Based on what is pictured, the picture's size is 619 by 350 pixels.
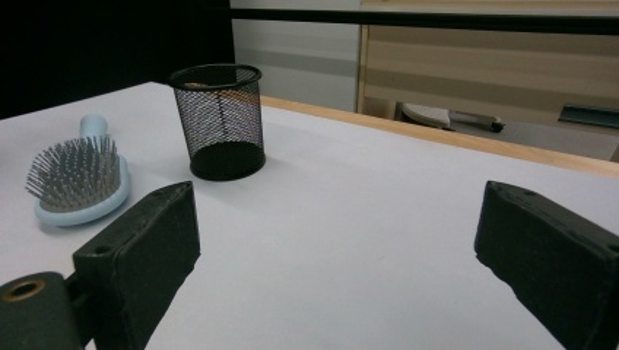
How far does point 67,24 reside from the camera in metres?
1.216

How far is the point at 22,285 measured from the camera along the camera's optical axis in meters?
0.058

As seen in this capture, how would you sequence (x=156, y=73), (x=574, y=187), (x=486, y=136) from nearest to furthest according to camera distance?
1. (x=574, y=187)
2. (x=156, y=73)
3. (x=486, y=136)

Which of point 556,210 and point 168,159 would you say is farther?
point 168,159

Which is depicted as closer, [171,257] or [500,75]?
[171,257]

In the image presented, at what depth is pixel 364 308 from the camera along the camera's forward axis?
0.632 feet

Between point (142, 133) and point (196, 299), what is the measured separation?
312 millimetres

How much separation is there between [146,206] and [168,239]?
0.034 ft

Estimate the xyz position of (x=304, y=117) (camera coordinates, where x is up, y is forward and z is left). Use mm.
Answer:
(85, 475, 6)

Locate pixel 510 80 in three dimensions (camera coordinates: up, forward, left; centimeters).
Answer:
(35.8, 120.2, -76.9)

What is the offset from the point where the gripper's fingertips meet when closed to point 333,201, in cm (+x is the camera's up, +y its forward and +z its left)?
(-1.8, 17.7, -1.4)

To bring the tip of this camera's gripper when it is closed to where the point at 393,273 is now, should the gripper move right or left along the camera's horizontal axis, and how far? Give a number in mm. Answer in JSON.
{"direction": "right", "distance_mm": 49}

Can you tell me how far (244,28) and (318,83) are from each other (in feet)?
1.686

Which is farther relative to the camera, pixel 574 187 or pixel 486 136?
pixel 486 136

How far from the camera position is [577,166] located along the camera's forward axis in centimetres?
38.0

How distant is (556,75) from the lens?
3.666 feet

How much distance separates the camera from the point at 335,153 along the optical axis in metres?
0.372

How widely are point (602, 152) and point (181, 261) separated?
2263 mm

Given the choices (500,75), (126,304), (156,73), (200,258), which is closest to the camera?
(126,304)

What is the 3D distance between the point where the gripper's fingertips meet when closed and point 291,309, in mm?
112

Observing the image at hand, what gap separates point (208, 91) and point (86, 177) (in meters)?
0.121

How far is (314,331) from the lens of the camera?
0.591ft

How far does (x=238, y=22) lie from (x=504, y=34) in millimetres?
1249

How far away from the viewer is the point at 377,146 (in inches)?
15.28

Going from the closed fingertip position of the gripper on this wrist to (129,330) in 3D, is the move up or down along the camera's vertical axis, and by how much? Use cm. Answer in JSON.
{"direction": "down", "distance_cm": 2.5}

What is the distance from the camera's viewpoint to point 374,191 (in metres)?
0.302

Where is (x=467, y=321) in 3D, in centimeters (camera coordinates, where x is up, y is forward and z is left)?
(-8.6, 18.4, -9.3)
